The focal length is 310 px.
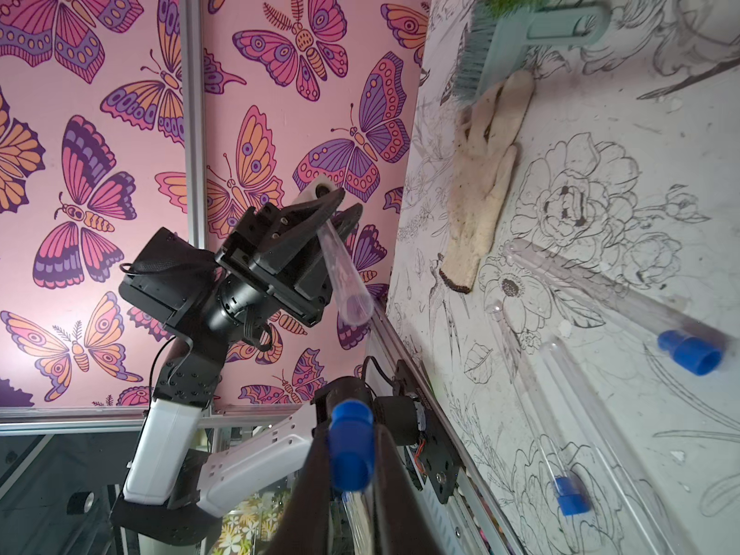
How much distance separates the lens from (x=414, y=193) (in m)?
0.536

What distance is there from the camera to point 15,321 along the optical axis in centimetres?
59.2

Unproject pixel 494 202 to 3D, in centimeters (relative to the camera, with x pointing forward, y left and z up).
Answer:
(31.3, -12.1, 6.9)

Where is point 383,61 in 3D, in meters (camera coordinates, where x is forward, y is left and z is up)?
(0.595, -0.023, 0.387)

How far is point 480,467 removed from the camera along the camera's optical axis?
1.124ft

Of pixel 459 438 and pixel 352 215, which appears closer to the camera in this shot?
pixel 352 215

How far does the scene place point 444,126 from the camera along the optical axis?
0.444m

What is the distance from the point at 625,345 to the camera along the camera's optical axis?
20.7 cm

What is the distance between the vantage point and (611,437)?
0.213 m

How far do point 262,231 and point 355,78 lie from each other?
1.526 ft

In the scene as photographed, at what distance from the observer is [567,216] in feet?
0.820

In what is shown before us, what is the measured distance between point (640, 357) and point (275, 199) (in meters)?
0.594

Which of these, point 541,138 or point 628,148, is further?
point 541,138

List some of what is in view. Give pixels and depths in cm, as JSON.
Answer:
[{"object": "beige glove", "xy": [487, 192], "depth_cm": 32.3}, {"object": "blue stopper", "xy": [351, 451], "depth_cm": 8.3}]

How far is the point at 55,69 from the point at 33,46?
0.038 meters

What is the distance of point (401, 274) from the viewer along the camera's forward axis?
1.925 ft

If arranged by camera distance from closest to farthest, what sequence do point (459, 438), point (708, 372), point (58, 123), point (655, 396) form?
point (708, 372), point (655, 396), point (459, 438), point (58, 123)

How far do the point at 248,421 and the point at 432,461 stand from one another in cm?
52.0
